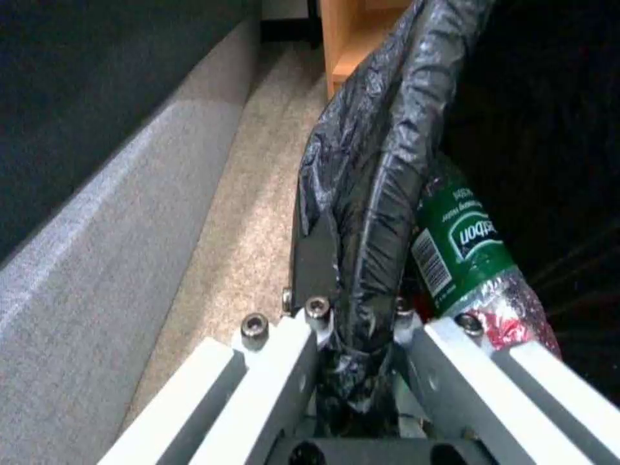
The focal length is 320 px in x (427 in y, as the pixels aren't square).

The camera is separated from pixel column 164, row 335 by 40.9 cm.
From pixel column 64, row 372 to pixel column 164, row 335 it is 14.2 cm.
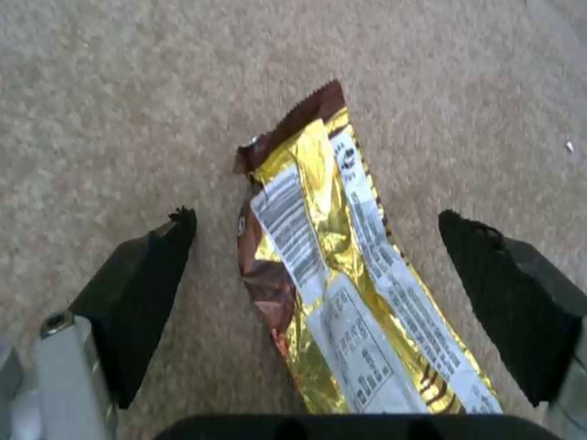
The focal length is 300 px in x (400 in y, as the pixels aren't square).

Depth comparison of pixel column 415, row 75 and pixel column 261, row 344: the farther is pixel column 415, row 75.
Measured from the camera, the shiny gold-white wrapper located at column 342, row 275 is 13.3 cm away.
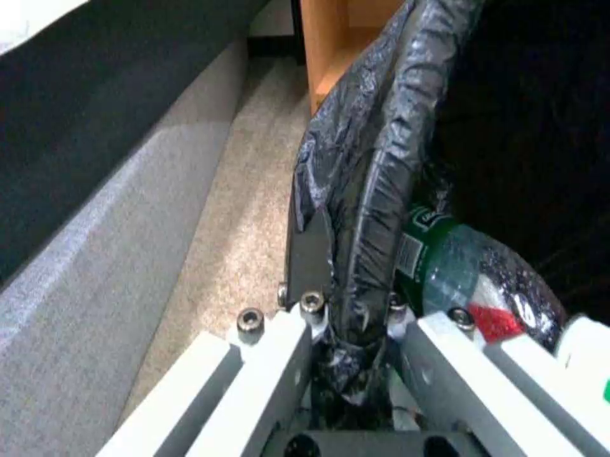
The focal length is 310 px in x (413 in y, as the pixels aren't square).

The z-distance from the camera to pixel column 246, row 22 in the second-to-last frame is 17.5 cm.
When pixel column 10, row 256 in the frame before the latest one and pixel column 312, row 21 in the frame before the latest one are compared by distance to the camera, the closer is pixel column 10, row 256 in the frame before the latest one.
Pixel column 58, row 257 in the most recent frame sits 28.6 cm from the camera.
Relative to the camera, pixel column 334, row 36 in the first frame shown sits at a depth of 62.4 cm.
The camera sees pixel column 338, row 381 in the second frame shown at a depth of 11.9 cm.
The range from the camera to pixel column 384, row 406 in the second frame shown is 11.9 cm.
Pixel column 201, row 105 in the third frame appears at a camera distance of 56.1 cm.
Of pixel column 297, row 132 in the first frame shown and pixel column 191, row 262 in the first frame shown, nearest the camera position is pixel column 191, row 262 in the first frame shown.
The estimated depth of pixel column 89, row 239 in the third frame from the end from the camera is 29.1 cm.
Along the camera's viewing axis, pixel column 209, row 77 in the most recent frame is 59.2 cm out.
